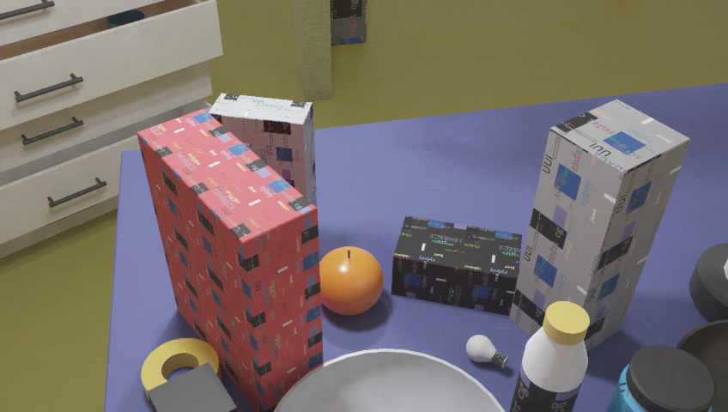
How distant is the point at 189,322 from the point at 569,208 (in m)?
0.361

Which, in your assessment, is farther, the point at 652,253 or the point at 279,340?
the point at 652,253

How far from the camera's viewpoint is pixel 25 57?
4.609ft

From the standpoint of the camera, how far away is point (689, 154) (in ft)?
2.913

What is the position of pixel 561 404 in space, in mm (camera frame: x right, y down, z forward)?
(146, 148, 517)

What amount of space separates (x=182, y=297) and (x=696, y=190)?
604 millimetres

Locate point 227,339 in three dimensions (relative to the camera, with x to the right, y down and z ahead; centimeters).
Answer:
(-11.3, 11.0, 57.2)

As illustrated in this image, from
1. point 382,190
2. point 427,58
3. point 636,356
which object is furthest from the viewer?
point 427,58

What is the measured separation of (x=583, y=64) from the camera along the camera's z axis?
2.673 meters

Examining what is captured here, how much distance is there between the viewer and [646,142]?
20.40 inches

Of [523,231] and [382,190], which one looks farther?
[382,190]

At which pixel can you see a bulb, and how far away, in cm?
(484, 351), 61.5 cm

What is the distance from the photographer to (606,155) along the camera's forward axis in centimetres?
50.4

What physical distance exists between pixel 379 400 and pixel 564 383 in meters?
0.156

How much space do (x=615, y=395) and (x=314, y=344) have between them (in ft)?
0.760

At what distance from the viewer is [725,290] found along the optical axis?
25.78 inches

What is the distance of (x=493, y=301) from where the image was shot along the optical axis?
26.19 inches

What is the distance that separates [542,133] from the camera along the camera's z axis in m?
0.922

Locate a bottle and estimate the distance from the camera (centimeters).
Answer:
(554, 362), 49.5 centimeters
